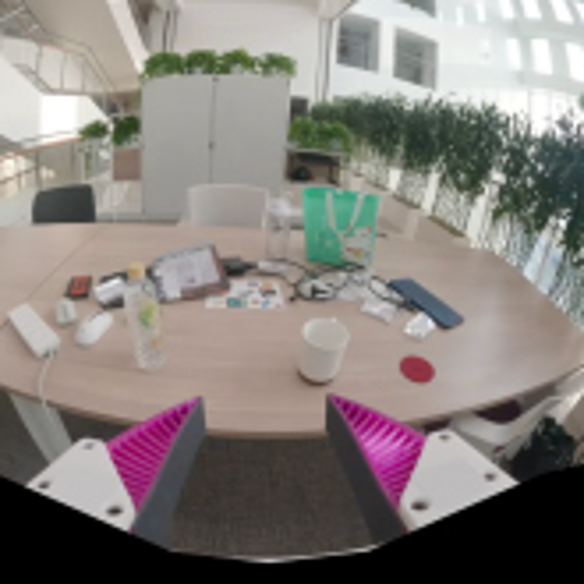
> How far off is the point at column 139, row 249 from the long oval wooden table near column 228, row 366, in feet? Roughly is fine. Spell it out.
Two feet
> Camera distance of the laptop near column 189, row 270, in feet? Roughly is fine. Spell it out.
Three feet
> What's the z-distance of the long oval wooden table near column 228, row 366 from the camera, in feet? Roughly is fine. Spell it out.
Two feet
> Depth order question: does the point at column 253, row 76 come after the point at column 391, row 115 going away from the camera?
No
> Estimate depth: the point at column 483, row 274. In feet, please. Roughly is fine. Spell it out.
Four feet
